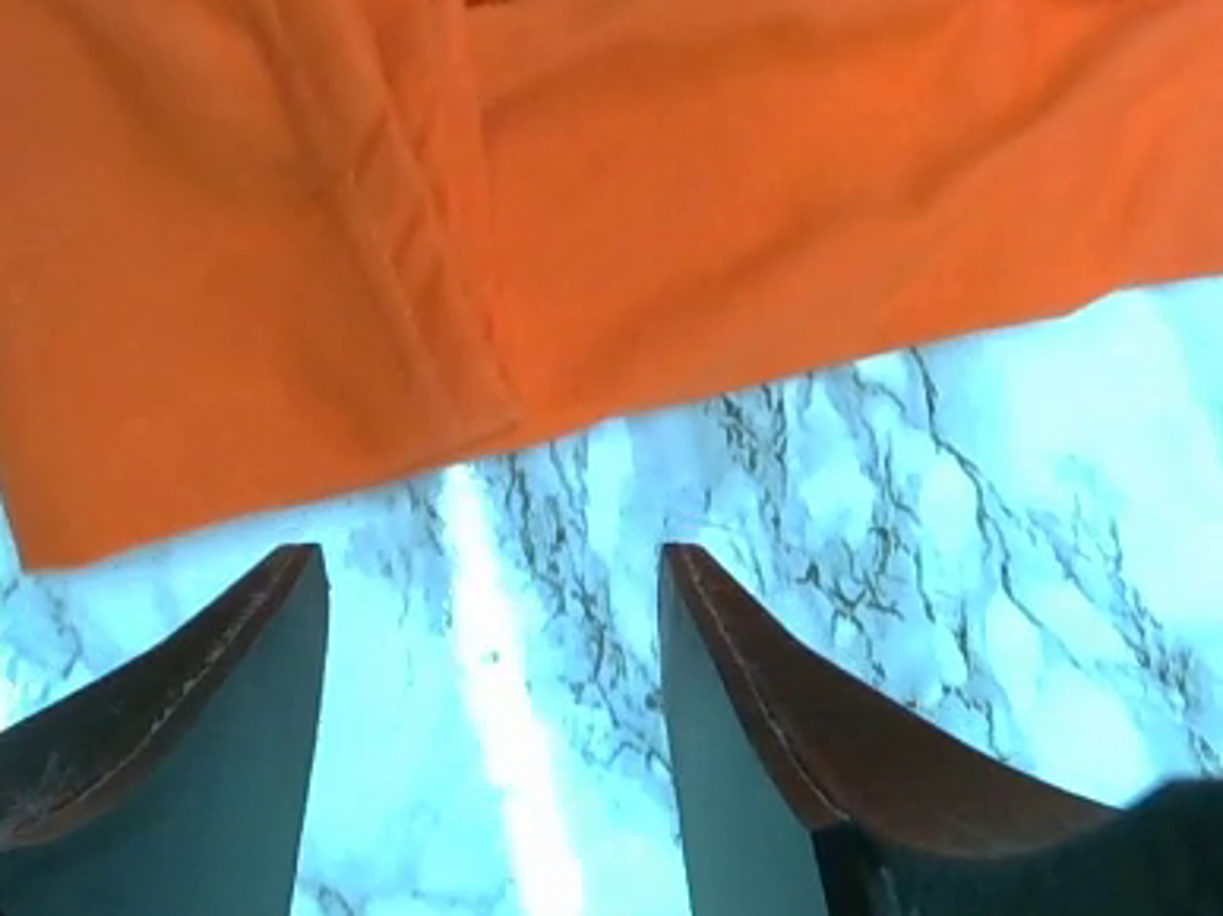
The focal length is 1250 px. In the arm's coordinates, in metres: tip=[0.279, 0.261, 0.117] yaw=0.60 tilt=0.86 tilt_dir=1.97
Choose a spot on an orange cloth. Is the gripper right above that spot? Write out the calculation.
Orange cloth: pixel (421, 55)
Spot straight below the gripper: (391, 495)
Gap right in the picture ≈ 0.003 m
Gap up in the picture ≈ 0.081 m
Picture right, in the arm's axes = (cos(yaw), sin(yaw)) = (cos(0.60), sin(0.60)) = (0.825, 0.565)
Picture up, in the arm's axes = (-sin(yaw), cos(yaw)) = (-0.565, 0.825)
Move = gap right × picture right + gap up × picture up = 0.003 × (0.825, 0.565) + 0.081 × (-0.565, 0.825) = (-0.043, 0.069) m
New position = tip + move = (0.279, 0.261) + (-0.043, 0.069) = (0.236, 0.330) m
Distance to move = √((-0.043)² + 0.069²) = 0.081 m
Lined up (within 0.02 m)? 0.081 ≥ 0.02, so no
